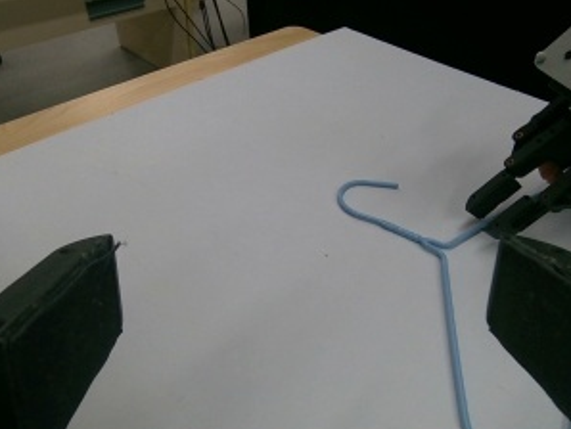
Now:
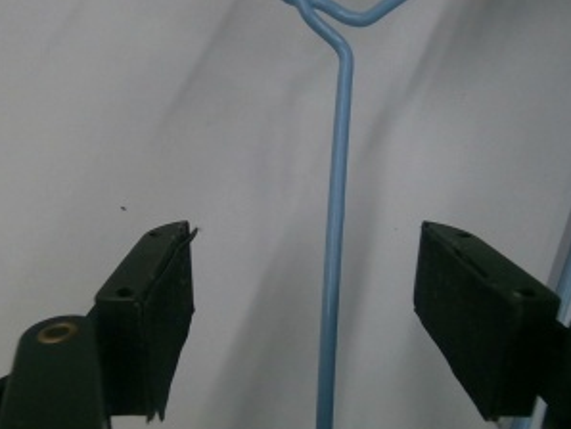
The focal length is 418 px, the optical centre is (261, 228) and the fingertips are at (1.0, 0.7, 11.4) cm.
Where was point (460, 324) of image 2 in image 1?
[501, 316]
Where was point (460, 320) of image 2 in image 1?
[501, 314]
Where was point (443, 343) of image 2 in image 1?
[492, 326]
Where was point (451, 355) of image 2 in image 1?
[491, 325]
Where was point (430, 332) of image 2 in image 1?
[488, 322]
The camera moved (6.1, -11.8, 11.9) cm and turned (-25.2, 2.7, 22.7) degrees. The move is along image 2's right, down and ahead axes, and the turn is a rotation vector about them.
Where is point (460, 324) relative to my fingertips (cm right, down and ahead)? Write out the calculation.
In image 1: (501, 316)
Lens distortion: small
Without the rotation = (501, 316) rotated by (25.2, -2.7, -22.7) degrees = (466, 34)
Parallax in y = 34 - 324 = -290 px
Pixels from centre = 34 - 228 = -194 px
Depth = (focal length · move down - pixels from centre · move ahead) / parallax = (418 · (-11.8) - (-194) · 11.9) / (-290) = (-4932.4 - (-2308.6)) / (-290) = -2623.8 / (-290) = 9.0 cm
Right of the camera = (x - centre x) · depth / focal length = (460 - 261) · 9.0 / 418 = 4.3 cm
Down from the camera = (y - centre y) · depth / focal length = (324 - 228) · 9.0 / 418 = 2.1 cm
Offset = (right, down, depth) - fingertips = (4.3, 2.1, 9.0) - (1.0, 0.7, 11.4) = (3.3, 1.4, -2.4) cm
Would closing now pinch that exact spot? maybe
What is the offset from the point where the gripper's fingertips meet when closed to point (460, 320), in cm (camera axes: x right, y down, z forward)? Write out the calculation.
In image 1: (501, 314)
Lens distortion: small
Without the rotation = (501, 314) rotated by (25.2, -2.7, -22.7) degrees = (466, 32)
Parallax in y = 32 - 320 = -288 px
Pixels from centre = 32 - 228 = -196 px
Depth = (focal length · move down - pixels from centre · move ahead) / parallax = (418 · (-11.8) - (-196) · 11.9) / (-288) = (-4932.4 - (-2332.4)) / (-288) = -2600 / (-288) = 9.0 cm
Right of the camera = (x - centre x) · depth / focal length = (460 - 261) · 9.0 / 418 = 4.3 cm
Down from the camera = (y - centre y) · depth / focal length = (320 - 228) · 9.0 / 418 = 2.0 cm
Offset = (right, down, depth) - fingertips = (4.3, 2.0, 9.0) - (1.0, 0.7, 11.4) = (3.3, 1.3, -2.4) cm
Would closing now pinch that exact spot? maybe
